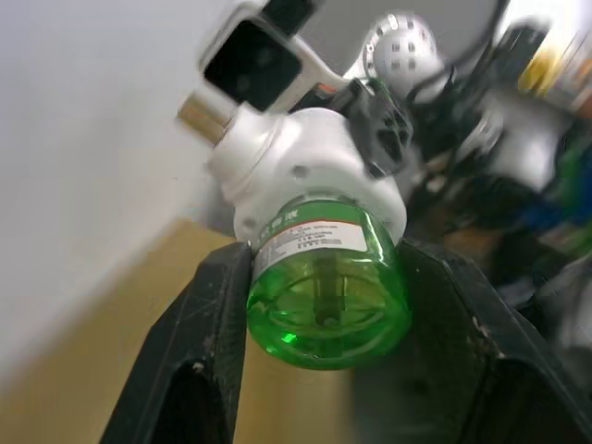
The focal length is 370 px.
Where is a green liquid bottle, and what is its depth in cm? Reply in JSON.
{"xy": [327, 309], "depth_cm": 8.5}
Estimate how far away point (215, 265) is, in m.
0.081
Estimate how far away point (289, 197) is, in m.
0.114
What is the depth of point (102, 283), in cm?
39.6
